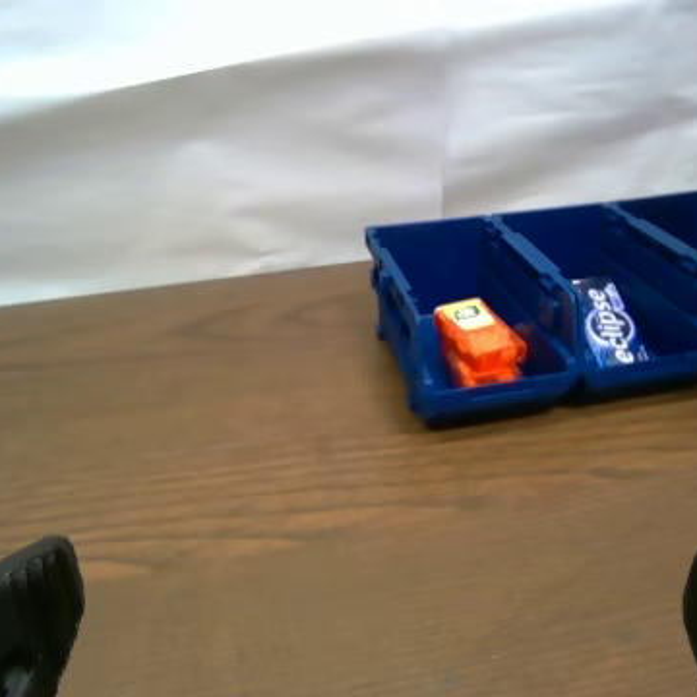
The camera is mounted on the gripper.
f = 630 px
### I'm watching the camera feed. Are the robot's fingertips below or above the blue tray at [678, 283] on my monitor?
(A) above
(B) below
B

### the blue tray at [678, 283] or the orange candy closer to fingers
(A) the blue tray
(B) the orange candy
B

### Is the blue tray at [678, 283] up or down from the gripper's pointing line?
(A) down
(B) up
A

